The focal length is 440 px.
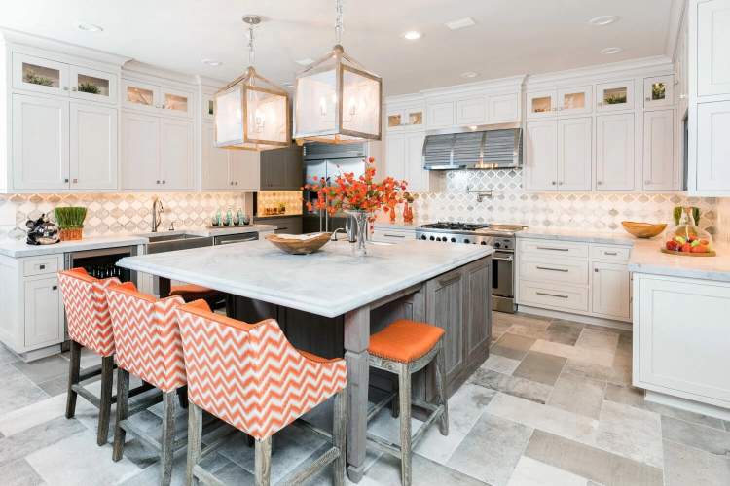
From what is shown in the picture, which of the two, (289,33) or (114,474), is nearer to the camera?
(114,474)

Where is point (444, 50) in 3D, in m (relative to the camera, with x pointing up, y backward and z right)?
(1.82, -4.19, 0.75)

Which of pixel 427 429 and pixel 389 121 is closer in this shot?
pixel 427 429

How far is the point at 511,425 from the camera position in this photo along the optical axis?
2.64 meters

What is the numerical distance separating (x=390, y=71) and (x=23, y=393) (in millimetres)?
4341

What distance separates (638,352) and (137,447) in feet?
10.1

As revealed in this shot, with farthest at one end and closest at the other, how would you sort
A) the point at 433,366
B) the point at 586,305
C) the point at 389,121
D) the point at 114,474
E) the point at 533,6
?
the point at 389,121 > the point at 586,305 > the point at 533,6 > the point at 433,366 > the point at 114,474

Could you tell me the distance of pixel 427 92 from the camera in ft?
19.0

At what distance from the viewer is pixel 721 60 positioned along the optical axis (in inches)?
109

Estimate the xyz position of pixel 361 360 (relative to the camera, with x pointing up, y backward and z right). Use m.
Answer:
(-0.54, -2.05, -0.02)

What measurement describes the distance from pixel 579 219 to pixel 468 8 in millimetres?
3011

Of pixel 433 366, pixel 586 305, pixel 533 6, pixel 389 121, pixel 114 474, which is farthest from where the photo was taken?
pixel 389 121

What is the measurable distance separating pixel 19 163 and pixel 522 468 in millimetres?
4501

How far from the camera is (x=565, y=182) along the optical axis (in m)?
5.03

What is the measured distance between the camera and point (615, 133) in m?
4.72

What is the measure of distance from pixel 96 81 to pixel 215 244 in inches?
79.2

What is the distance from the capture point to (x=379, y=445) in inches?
84.6

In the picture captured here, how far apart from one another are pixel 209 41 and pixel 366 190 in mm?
2319

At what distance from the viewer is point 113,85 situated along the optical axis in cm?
447

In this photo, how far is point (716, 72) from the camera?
2.80 m

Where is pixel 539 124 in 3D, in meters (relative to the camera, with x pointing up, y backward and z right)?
(1.37, -5.14, 2.02)

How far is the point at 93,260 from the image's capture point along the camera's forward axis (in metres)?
4.11

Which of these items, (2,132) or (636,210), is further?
(636,210)
